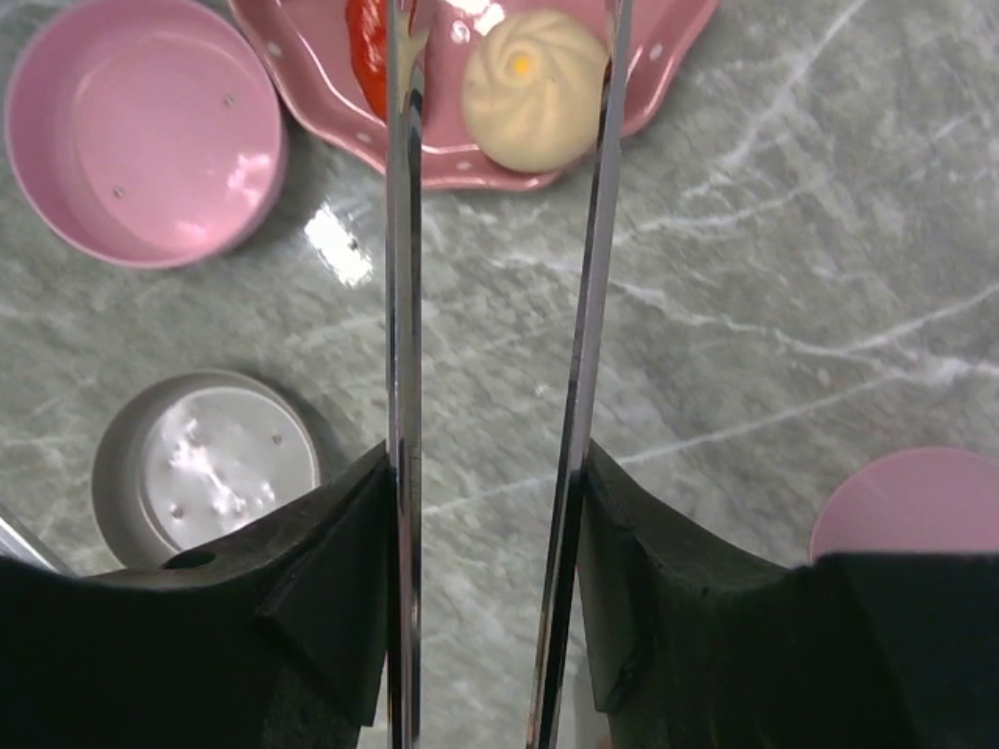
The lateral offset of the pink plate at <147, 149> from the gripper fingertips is sixteen centimetres left.
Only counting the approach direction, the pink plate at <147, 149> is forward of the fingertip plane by seventeen centimetres.
